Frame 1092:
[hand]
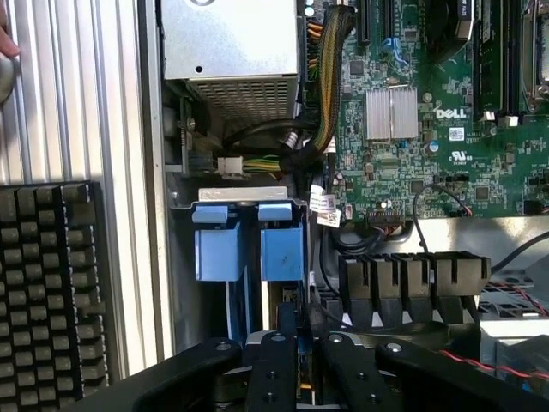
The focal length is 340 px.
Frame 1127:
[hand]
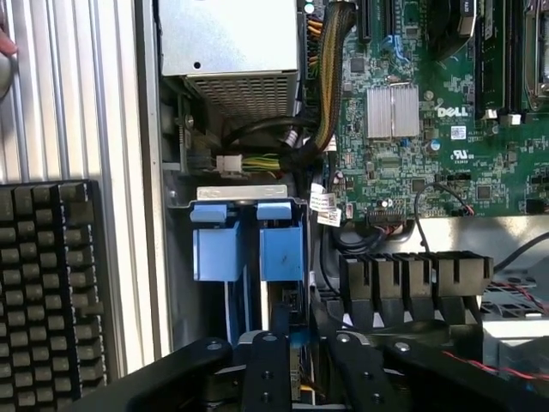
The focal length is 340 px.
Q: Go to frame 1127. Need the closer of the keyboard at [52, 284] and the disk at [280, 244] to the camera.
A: disk
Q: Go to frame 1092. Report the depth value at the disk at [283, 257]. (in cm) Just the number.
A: 17.1
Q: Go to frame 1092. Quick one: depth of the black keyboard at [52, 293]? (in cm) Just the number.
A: 30.7
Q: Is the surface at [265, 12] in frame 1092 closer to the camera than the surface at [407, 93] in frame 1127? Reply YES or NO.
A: YES.
